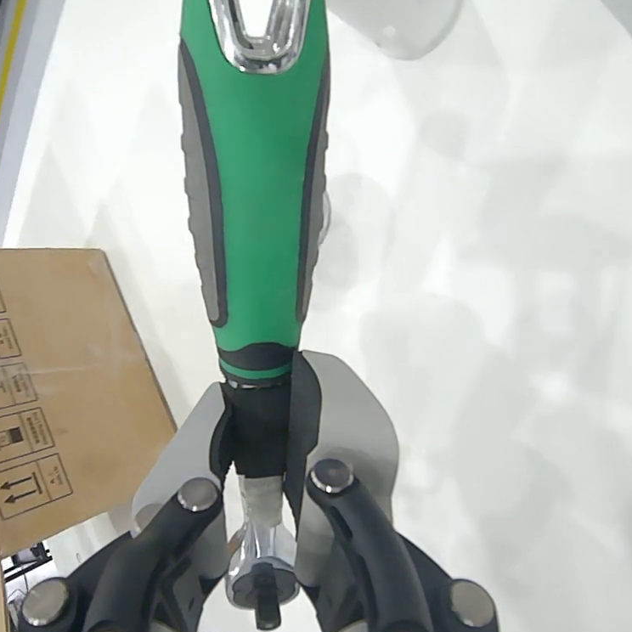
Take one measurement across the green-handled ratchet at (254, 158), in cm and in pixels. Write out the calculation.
Real size ~ 2.8 cm
Edge pixels: (184, 158), (324, 158)
Apparent size = 324 - 184 = 140 px
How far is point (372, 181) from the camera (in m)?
0.203
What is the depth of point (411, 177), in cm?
19.0
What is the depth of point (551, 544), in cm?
18.2
